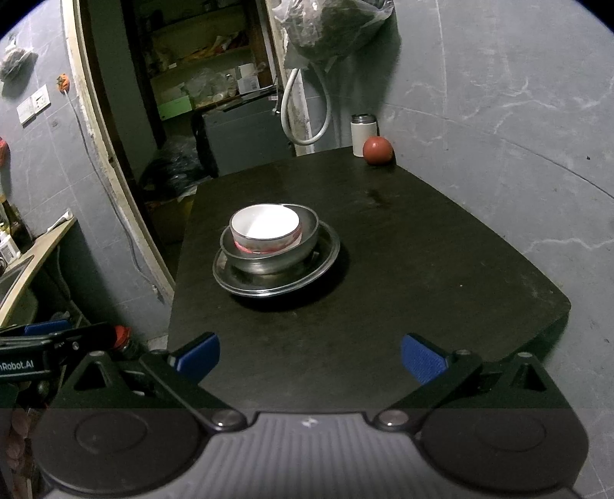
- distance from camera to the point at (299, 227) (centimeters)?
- Somewhere near 35.4 cm.
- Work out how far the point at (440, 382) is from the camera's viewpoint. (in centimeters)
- 6.7 cm.
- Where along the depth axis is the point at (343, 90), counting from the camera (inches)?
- I'd estimate 30.7 in.
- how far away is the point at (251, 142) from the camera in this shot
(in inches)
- It's roughly 49.9 in from the lens.
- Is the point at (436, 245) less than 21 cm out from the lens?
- No.
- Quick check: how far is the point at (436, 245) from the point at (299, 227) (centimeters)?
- Around 19.6 cm, point to point.
